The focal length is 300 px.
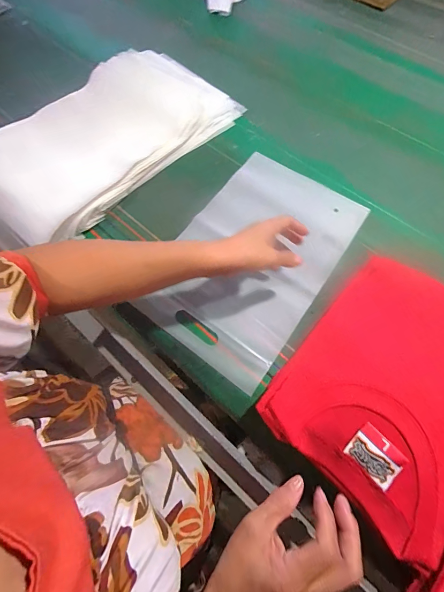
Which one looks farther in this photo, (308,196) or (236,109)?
(236,109)

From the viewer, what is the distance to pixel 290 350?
17.35 inches

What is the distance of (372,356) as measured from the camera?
39.9 centimetres

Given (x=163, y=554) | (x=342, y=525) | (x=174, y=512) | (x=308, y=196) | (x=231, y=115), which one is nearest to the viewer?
(x=342, y=525)

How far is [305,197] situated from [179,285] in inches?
10.88

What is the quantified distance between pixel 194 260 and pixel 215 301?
0.134m

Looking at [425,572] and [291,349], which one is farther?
[291,349]

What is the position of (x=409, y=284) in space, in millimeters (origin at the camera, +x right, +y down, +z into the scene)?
(268, -20, 398)

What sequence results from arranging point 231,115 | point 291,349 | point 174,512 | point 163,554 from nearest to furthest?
1. point 163,554
2. point 174,512
3. point 291,349
4. point 231,115

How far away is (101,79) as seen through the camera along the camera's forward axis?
622 millimetres

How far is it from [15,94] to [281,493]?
125.8cm

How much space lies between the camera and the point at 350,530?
0.867 feet

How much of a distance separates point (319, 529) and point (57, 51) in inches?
47.58

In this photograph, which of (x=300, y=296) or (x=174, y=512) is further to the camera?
(x=300, y=296)

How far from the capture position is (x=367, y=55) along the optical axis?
0.647 m

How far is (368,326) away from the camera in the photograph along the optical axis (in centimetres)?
41.2

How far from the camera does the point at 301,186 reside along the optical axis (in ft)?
1.750

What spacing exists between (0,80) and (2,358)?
103.6 cm

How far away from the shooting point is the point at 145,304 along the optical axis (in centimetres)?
47.5

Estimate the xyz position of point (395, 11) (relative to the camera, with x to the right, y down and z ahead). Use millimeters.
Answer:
(486, -798, 698)

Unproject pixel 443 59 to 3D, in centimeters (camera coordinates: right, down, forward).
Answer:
(56.7, -60.8, 63.9)

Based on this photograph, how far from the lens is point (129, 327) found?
1.536 ft

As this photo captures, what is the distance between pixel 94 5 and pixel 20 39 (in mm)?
232
